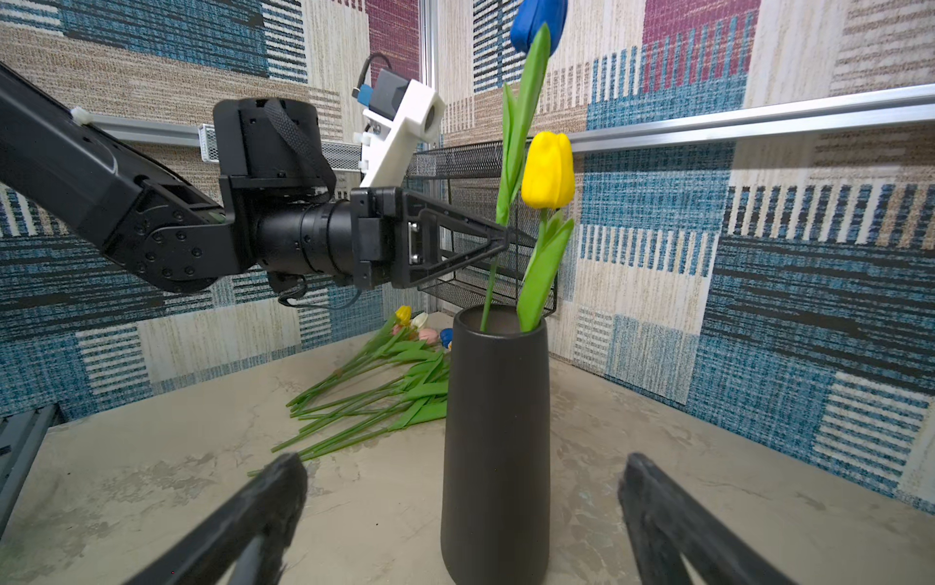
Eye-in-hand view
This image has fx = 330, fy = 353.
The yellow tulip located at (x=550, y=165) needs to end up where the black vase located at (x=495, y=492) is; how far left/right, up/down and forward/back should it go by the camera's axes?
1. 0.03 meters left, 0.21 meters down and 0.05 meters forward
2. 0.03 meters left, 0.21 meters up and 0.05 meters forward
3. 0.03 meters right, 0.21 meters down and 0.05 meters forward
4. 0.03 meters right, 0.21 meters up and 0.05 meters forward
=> 1
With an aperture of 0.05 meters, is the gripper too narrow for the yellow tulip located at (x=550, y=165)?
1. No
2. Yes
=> 1
